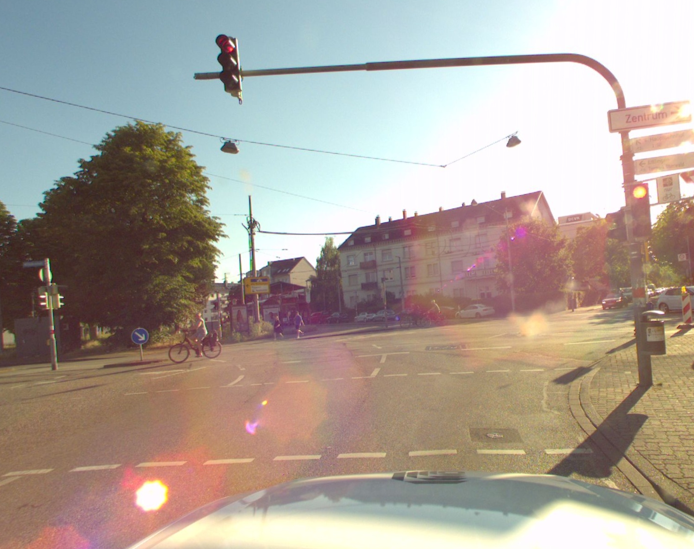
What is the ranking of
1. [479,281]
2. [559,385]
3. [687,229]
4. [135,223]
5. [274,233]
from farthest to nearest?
[479,281] > [687,229] > [274,233] > [135,223] > [559,385]

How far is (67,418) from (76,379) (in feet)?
22.6

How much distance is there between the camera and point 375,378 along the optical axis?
892 cm

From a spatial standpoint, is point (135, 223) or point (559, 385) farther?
point (135, 223)

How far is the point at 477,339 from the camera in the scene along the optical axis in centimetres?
1533

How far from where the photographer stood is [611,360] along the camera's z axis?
8.50 metres

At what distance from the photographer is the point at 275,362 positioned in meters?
13.7

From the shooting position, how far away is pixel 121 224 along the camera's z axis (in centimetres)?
3466

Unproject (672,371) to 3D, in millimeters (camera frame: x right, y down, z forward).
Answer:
(5626, 1644, 6813)

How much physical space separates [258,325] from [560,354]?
26168 mm

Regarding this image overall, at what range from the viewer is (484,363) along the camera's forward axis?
389 inches

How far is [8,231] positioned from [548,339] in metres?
45.8

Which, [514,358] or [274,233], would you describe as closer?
[514,358]

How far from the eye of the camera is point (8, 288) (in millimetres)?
44923

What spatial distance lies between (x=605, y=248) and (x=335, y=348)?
6860cm

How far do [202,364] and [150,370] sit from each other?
1.49 metres

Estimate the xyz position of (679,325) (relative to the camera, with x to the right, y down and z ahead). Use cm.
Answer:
(1172, 174, 1392)

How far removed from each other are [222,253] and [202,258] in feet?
4.56

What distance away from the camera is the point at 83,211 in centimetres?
3278

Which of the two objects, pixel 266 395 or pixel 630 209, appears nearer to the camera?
pixel 630 209

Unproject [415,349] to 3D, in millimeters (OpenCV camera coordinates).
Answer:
(2189, 2287, 13495)

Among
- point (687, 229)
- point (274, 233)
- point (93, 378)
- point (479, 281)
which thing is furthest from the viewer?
point (479, 281)

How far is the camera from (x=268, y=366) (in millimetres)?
12929
